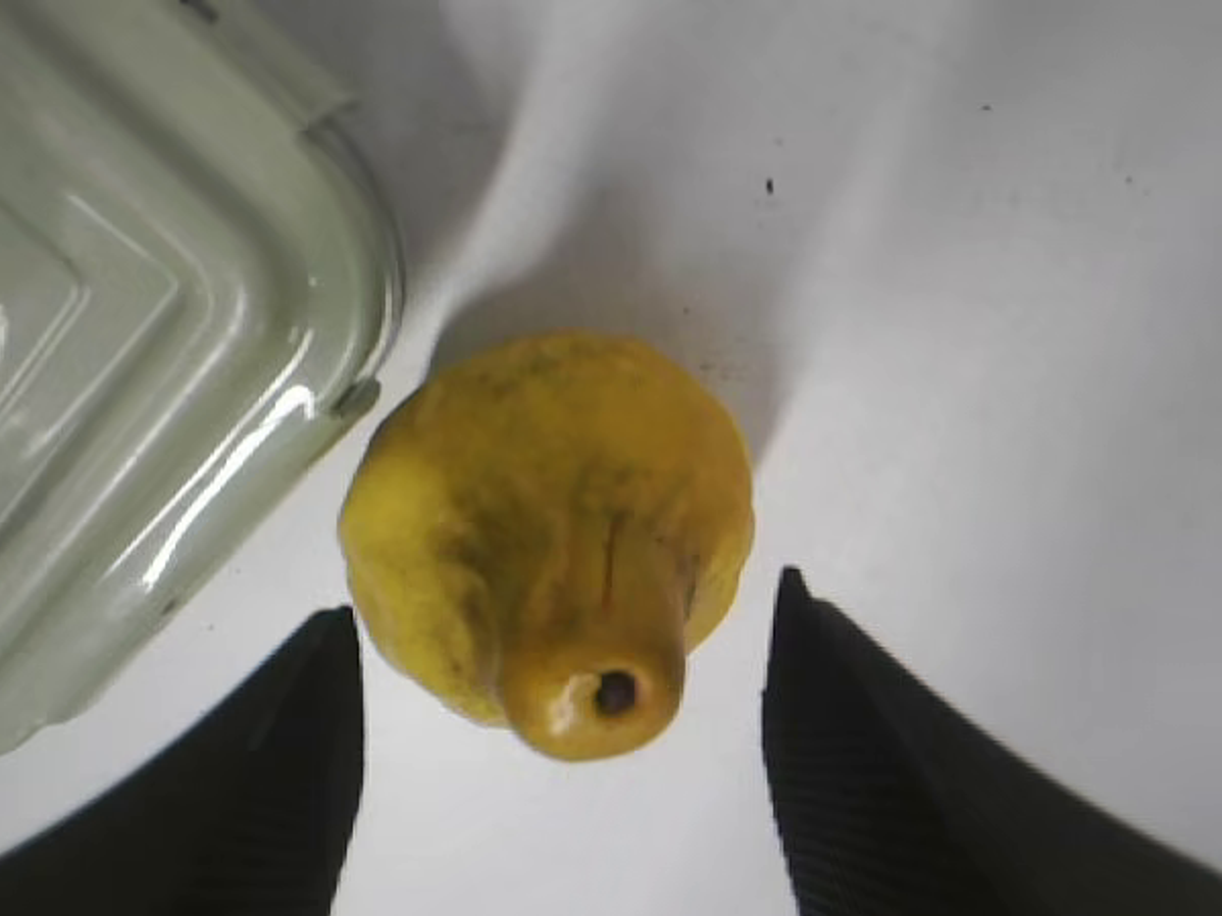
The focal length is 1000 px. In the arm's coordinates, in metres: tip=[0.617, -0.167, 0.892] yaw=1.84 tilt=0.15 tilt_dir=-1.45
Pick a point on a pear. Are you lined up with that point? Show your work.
Pear: at (527, 533)
Where the gripper would land: (568, 641)
Gap right in the image ≈ -0.008 m
Gap up in the image ≈ 0.004 m
Image right, in the arm's axes = (cos(yaw), sin(yaw)) = (cos(1.84), sin(1.84)) = (-0.266, 0.964)
Image up, in the arm's axes = (-sin(yaw), cos(yaw)) = (-0.964, -0.266)
Move = gap right × image right + gap up × image up = -0.008 × (-0.266, 0.964) + 0.004 × (-0.964, -0.266) = (-0.002, -0.009) m
Target = tip + move = (0.617, -0.167) + (-0.002, -0.009) = (0.615, -0.176) m
Length of the move = √((-0.002)² + (-0.009)²) = 0.009 m
Lined up (within 0.02 m)? 0.009 < 0.02, so yes
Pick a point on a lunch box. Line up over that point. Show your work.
Lunch box: at (98, 347)
Where the gripper would land: (568, 641)
Gap right in the image ≈ -0.071 m
Gap up in the image ≈ 0.028 m
Image right, in the arm's axes = (cos(yaw), sin(yaw)) = (cos(1.84), sin(1.84)) = (-0.266, 0.964)
Image up, in the arm's axes = (-sin(yaw), cos(yaw)) = (-0.964, -0.266)
Move = gap right × image right + gap up × image up = -0.071 × (-0.266, 0.964) + 0.028 × (-0.964, -0.266) = (-0.008, -0.076) m
Target = tip + move = (0.617, -0.167) + (-0.008, -0.076) = (0.609, -0.243) m
Length of the move = √((-0.008)² + (-0.076)²) = 0.076 m
Lined up already (within 0.02 m)? 0.076 ≥ 0.02, so no
